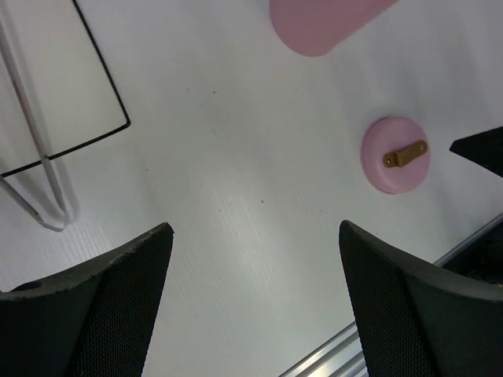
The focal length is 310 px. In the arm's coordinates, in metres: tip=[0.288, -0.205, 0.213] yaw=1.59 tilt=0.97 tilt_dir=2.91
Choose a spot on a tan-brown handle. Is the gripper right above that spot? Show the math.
Tan-brown handle: pixel (398, 159)
Spot straight below the gripper: (191, 215)
Offset right in the picture ~ 0.260 m
Offset up in the picture ~ 0.072 m
Picture right, in the arm's axes = (cos(yaw), sin(yaw)) = (cos(1.59), sin(1.59)) = (-0.019, 1.000)
Picture up, in the arm's axes = (-sin(yaw), cos(yaw)) = (-1.000, -0.019)
Move = offset right * picture right + offset up * picture up = 0.260 * (-0.019, 1.000) + 0.072 * (-1.000, -0.019) = (-0.077, 0.259) m
New position = tip + move = (0.288, -0.205) + (-0.077, 0.259) = (0.211, 0.054) m
Length of the move = sqrt((-0.077)**2 + 0.259**2) = 0.270 m
Lined up (within 0.02 m)? 0.270 >= 0.02, so no
